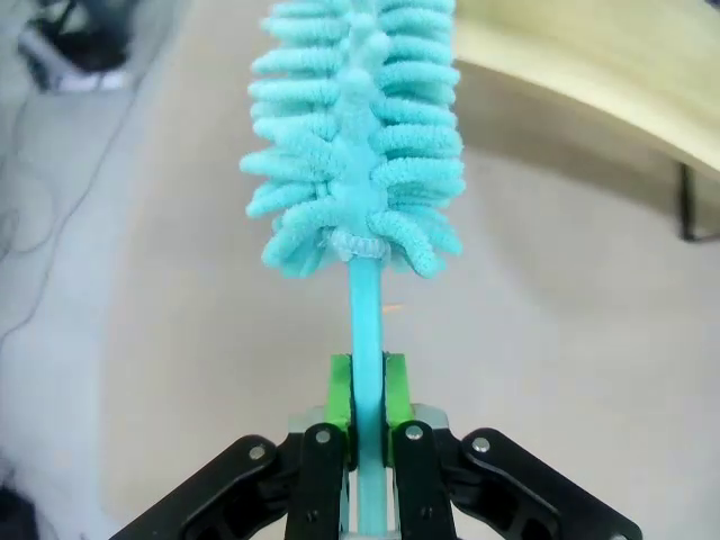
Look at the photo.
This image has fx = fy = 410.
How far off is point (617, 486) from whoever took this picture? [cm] 35.4
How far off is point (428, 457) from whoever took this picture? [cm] 9.5
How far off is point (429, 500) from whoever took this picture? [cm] 8.2
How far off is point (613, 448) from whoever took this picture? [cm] 35.5
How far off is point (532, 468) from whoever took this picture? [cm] 8.8
